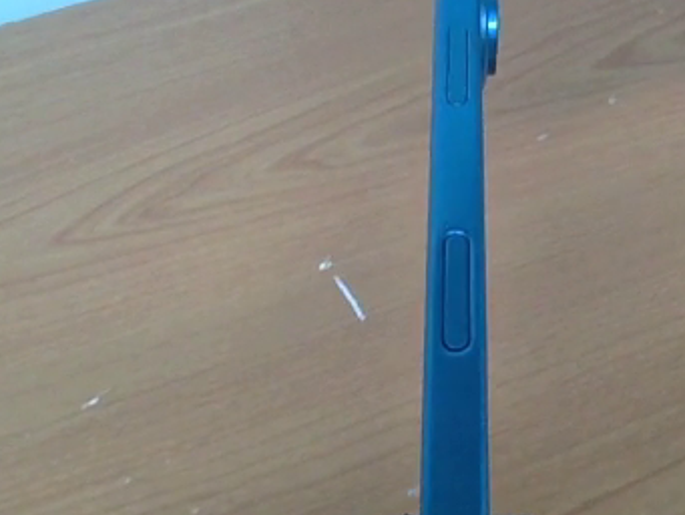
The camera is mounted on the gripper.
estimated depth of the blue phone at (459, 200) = 10.4 centimeters
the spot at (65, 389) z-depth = 28.2 centimeters
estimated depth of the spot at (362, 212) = 30.6 centimeters
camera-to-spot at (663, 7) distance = 35.3 centimeters
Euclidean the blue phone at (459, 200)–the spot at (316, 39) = 31.0 centimeters
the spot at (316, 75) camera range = 37.6 centimeters
